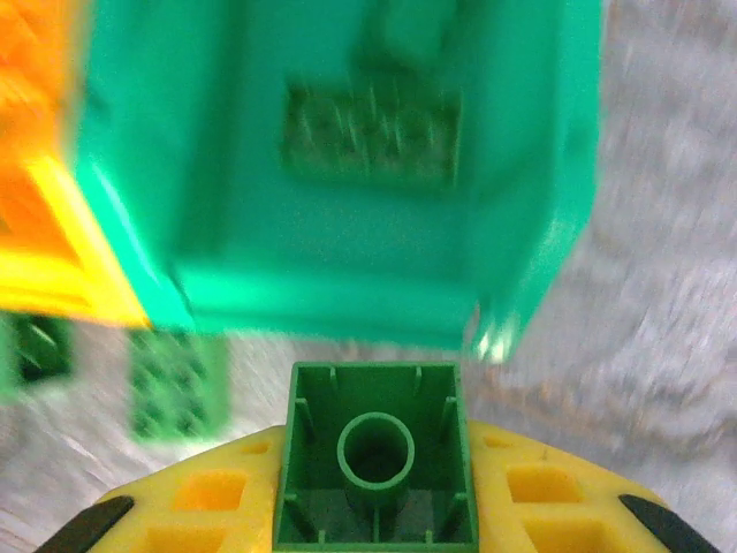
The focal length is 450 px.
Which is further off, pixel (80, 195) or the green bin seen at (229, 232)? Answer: It would be the green bin seen at (229, 232).
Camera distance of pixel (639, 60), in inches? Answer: It's 7 inches away.
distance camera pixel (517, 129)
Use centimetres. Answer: Roughly 13 centimetres.
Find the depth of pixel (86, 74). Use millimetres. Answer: Roughly 102 millimetres from the viewpoint.
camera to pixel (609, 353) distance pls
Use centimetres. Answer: About 18 centimetres.
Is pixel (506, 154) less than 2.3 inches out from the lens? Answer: No
